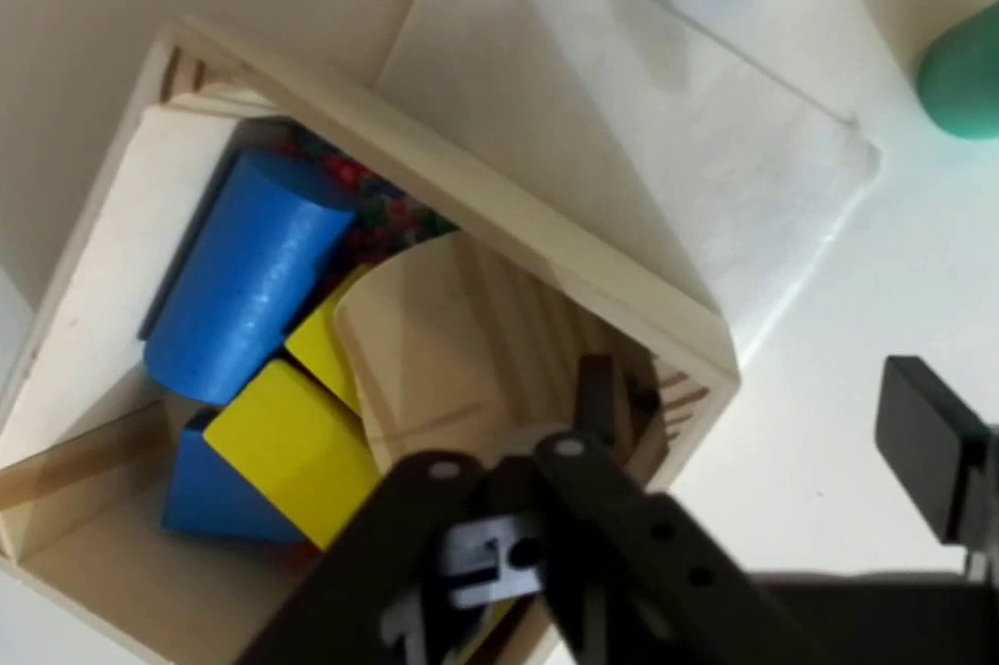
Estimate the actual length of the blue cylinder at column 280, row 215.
About 6.5 cm.
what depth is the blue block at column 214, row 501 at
About 20.7 cm.
